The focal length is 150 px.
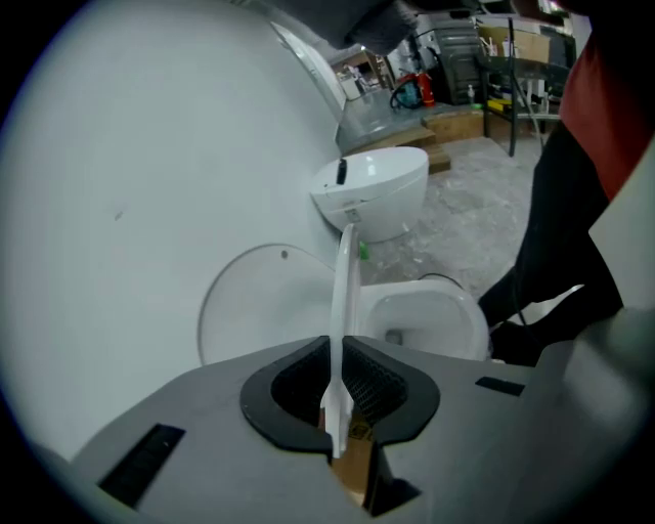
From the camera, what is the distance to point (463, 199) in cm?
77.4

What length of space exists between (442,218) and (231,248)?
3.560 feet

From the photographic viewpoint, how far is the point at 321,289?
14.94 inches

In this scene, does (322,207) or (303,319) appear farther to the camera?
(322,207)

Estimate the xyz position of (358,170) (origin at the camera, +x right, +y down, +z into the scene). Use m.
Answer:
(0.145, -0.472, 0.726)

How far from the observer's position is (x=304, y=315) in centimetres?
32.6

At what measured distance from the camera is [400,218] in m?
0.810

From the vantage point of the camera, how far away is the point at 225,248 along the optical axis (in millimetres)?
399

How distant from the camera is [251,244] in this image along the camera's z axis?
0.481m

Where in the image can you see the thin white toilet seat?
(343, 306)

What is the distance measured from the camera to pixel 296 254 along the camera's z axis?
32.3cm

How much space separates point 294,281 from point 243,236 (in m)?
0.281

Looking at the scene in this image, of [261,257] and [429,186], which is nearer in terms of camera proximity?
[261,257]

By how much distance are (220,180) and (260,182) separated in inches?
6.85

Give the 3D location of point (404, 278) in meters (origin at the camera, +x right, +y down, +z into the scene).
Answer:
(0.410, 0.099, 0.806)

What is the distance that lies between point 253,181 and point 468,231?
3.613 feet

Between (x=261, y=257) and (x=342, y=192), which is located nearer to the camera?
(x=261, y=257)

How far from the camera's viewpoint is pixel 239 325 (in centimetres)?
19.9
